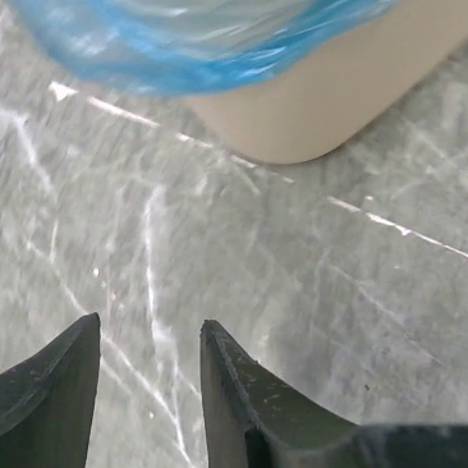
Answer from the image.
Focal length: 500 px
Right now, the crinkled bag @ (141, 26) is 0.091 meters from the gripper tips.
